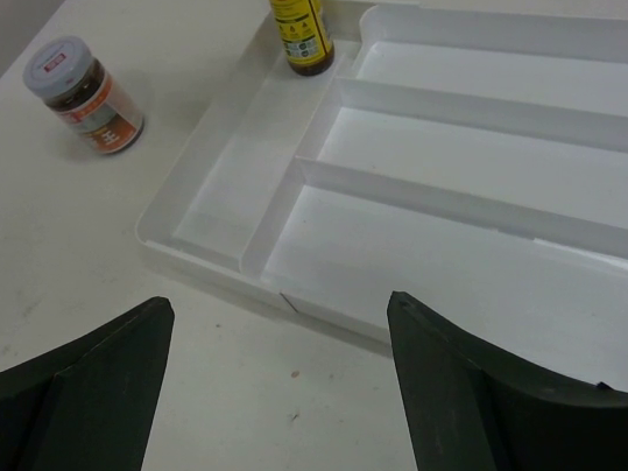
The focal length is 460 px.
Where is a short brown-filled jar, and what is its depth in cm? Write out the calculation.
Location: (63, 72)
Edges: (60, 117), (111, 76)
Size in pixels = sqrt((111 - 60)^2 + (117 - 76)^2) = 65 px
True size ≈ 5.8 cm
Distance from the camera = focal length * true size / size in pixels = 460 * 5.8 / 65 = 41.0 cm
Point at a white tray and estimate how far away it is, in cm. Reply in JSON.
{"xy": [472, 162], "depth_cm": 33.7}
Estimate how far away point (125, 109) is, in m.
0.433
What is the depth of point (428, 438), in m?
0.107
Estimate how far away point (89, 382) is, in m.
0.091
